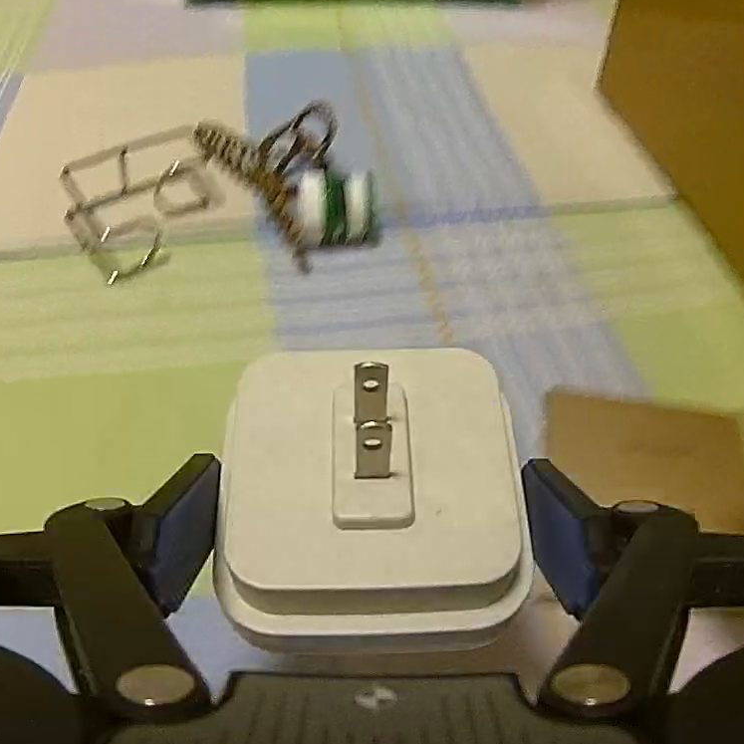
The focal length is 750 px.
Q1. Based on this photo, what's the distance between the white charger at 372,502 and the green-and-white spool at 334,205?
(A) 10.7 centimetres (B) 21.3 centimetres (C) 42.4 centimetres (D) 5.4 centimetres
A1. (B)

Q2. Need to know the nearer one: the green-and-white spool or the white charger.
(A) the white charger (B) the green-and-white spool
A2. (A)

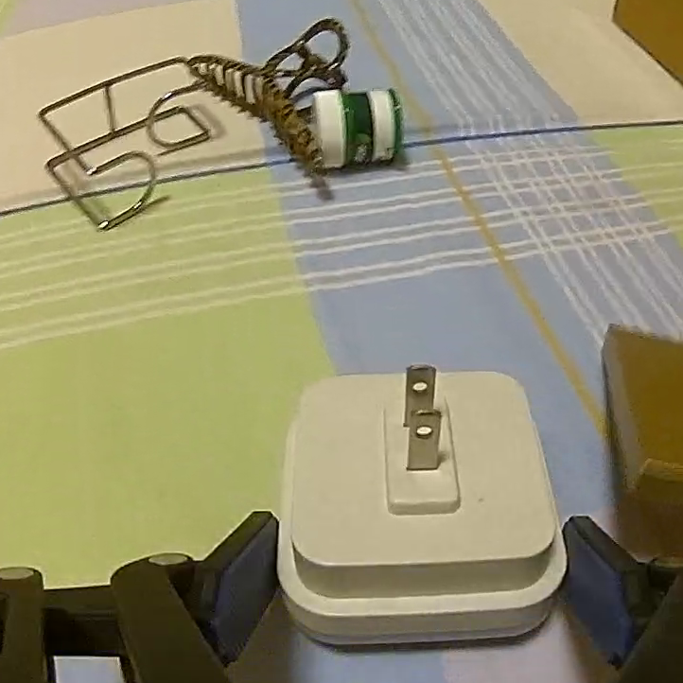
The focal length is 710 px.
Q3. Based on this photo, what's the distance between the green-and-white spool at 359,130 and the white charger at 422,527?
(A) 10.6 centimetres (B) 17.4 centimetres
A3. (B)

Q4. Need to know the nearer one: the white charger or the green-and-white spool.
(A) the white charger (B) the green-and-white spool
A4. (A)

